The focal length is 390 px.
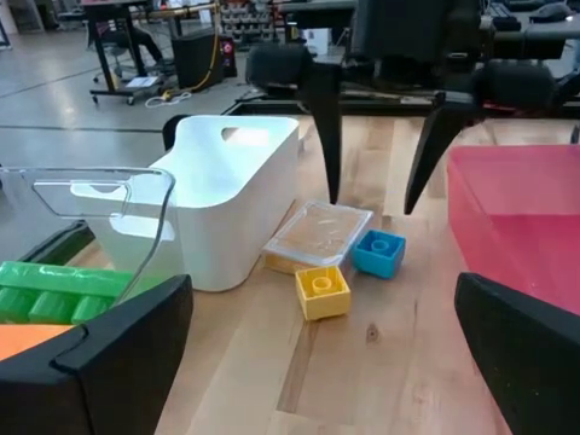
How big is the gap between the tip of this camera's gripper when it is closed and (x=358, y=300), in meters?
0.189

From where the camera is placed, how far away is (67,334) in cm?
7.0

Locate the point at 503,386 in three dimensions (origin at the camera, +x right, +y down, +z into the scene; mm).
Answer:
(48, 38, 86)

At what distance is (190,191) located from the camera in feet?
1.396

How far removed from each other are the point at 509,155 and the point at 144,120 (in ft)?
11.716

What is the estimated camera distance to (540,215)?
1.192 feet

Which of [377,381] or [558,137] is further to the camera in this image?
[558,137]

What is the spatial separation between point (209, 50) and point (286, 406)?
418.0 centimetres

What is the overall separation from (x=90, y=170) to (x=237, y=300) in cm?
13.9

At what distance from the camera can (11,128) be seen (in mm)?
3517

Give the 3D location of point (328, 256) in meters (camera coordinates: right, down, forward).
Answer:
(0.030, 0.031, 0.307)

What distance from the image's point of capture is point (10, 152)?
9.925ft

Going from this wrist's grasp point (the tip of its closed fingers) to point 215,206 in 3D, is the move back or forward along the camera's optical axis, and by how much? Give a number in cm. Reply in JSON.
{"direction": "forward", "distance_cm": 15.0}

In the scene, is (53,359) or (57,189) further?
(57,189)

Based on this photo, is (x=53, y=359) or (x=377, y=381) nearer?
(x=53, y=359)

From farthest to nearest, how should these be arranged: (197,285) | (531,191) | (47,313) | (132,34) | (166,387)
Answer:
(132,34)
(531,191)
(197,285)
(47,313)
(166,387)

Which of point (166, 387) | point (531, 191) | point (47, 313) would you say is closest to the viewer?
point (166, 387)

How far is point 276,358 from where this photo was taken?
25.0cm

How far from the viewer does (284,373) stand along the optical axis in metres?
0.239

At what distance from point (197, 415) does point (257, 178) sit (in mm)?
166

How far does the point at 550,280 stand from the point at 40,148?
3567 mm

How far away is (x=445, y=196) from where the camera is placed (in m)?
0.412

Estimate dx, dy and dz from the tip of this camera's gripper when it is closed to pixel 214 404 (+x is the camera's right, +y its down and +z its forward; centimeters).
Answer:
(-5.4, 8.8, 11.5)

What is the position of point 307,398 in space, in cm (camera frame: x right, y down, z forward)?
(1.0, 10.4, 22.4)

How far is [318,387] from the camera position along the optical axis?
230 mm

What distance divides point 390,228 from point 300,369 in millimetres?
176

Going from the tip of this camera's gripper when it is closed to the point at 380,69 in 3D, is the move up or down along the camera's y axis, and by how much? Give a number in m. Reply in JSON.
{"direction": "up", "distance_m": 0.112}
